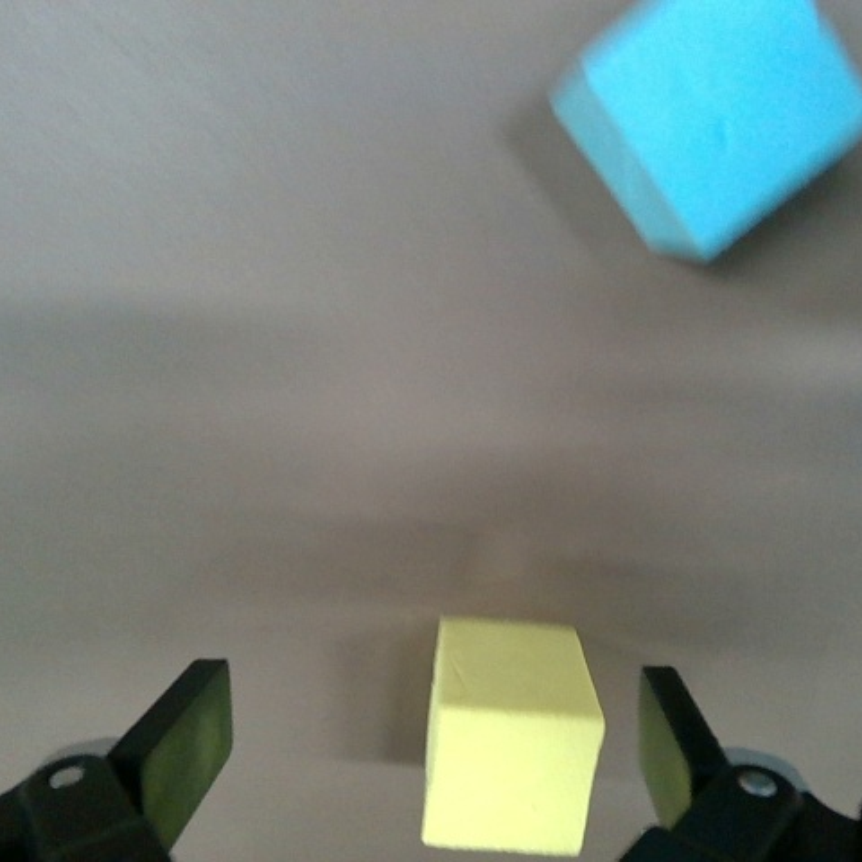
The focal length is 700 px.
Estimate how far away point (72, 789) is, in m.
0.102
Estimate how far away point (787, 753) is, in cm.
32.3
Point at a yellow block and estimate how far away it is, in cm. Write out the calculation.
Pixel: (510, 733)
Endpoints: (428, 730), (602, 744)
Apparent span = sqrt((602 - 428)^2 + (744 - 730)^2) = 175 px
Physical span: about 6.2 cm
Distance from the camera = focal length * physical span / apparent span = 700 * 6.2 / 175 = 24.8 cm
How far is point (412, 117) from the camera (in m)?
0.236
